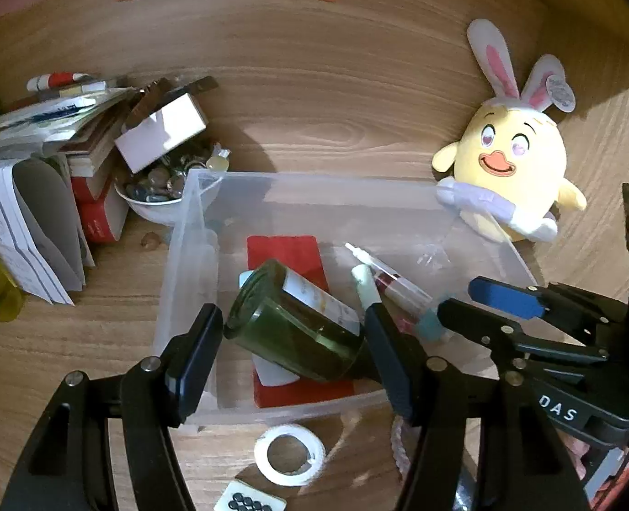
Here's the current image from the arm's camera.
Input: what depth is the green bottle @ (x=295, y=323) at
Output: Around 110 mm.
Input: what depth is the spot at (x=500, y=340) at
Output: Around 114 mm.
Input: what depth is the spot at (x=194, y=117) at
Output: Around 182 mm.
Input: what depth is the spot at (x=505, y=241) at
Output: Around 206 mm.
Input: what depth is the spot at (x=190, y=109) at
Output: Around 178 mm.
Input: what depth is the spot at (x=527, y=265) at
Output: Around 308 mm.
